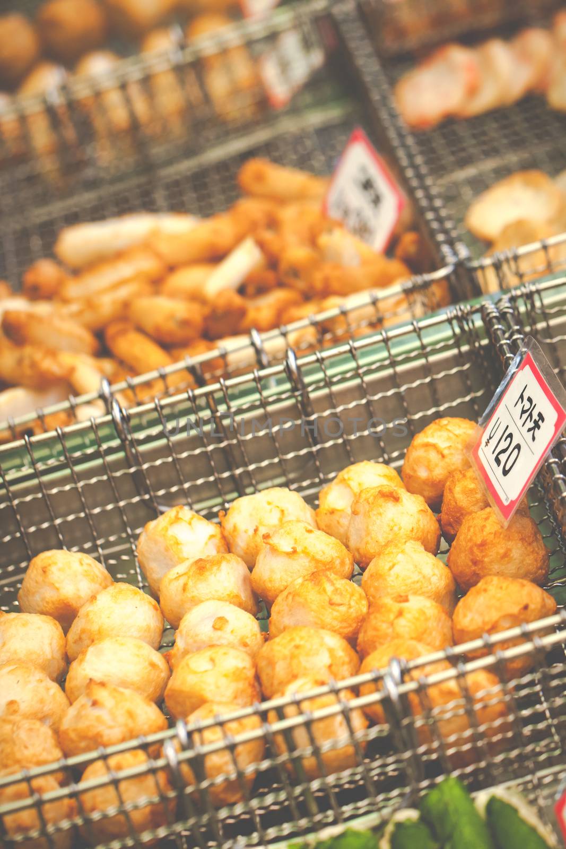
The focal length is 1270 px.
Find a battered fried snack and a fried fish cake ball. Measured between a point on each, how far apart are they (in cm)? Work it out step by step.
Battered fried snack: pixel (226, 754), depth: about 55.3 cm
Fried fish cake ball: pixel (107, 718), depth: about 57.0 cm
Offset in the image plane: about 5.5 cm
Depth offset = 57.0 - 55.3 = 1.7 cm
Straight-line distance = sqrt(offset in the image plane^2 + depth offset^2) = sqrt(5.5^2 + 1.7^2) = 5.8 cm
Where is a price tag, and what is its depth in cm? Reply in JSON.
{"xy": [364, 193], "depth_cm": 93.4}
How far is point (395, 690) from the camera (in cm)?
52.5
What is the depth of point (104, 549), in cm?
77.0
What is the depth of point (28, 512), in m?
0.765
